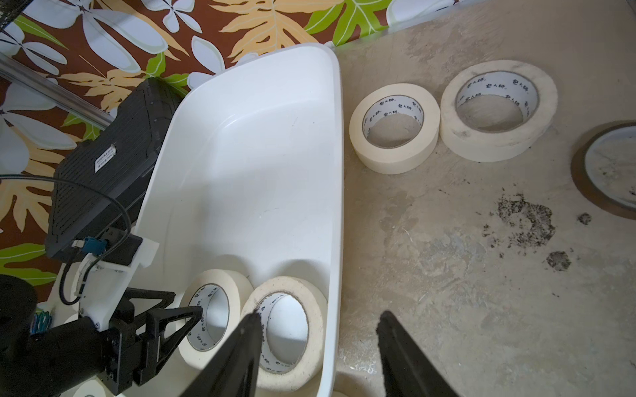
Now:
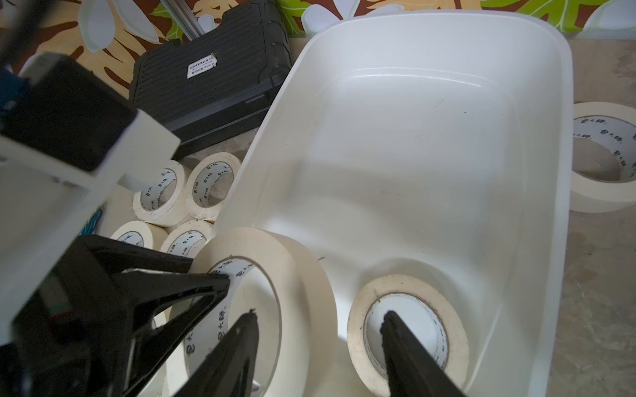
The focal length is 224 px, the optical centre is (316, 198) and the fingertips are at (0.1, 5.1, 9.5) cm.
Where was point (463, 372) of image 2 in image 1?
[320, 340]
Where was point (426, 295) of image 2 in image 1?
[290, 287]
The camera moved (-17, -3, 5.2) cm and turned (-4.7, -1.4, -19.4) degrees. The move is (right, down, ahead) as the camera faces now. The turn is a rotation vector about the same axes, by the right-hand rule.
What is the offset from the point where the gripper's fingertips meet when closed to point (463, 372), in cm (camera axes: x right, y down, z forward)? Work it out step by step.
Same point in image 1: (320, 340)
Lens distortion: small
Corrected for the turn = (320, 340) rotated by (4.7, 1.4, 19.4) degrees = (283, 310)
Disparity in x = 283 - 463 = -180 px
Pixels from centre = 283 - 316 = -33 px
Depth = (focal length * move right - pixels from centre * move ahead) / disparity = (224 * (-17) - (-33) * 5.2) / (-180) = (-3808 - (-171.6)) / (-180) = -3636.4 / (-180) = 20.2 cm
Right of the camera ≈ 13.4 cm
Down from the camera ≈ 14.7 cm
Offset = (right, down, depth) - fingertips = (13.4, 14.7, 20.2) - (0.1, 5.1, 9.5) = (13.3, 9.6, 10.7) cm
If I closed now, would that point be between the fingertips? no
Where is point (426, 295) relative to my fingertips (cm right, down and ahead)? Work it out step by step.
Same point in image 1: (290, 287)
Lens distortion: small
Corrected for the turn = (290, 287) rotated by (4.7, 1.4, 19.4) degrees = (272, 254)
Disparity in x = 272 - 426 = -154 px
Pixels from centre = 272 - 316 = -44 px
Depth = (focal length * move right - pixels from centre * move ahead) / disparity = (224 * (-17) - (-44) * 5.2) / (-154) = (-3808 - (-228.8)) / (-154) = -3579.2 / (-154) = 23.2 cm
Right of the camera ≈ 11.4 cm
Down from the camera ≈ 9.4 cm
Offset = (right, down, depth) - fingertips = (11.4, 9.4, 23.2) - (0.1, 5.1, 9.5) = (11.3, 4.3, 13.7) cm
If I closed now, would that point be between the fingertips? no
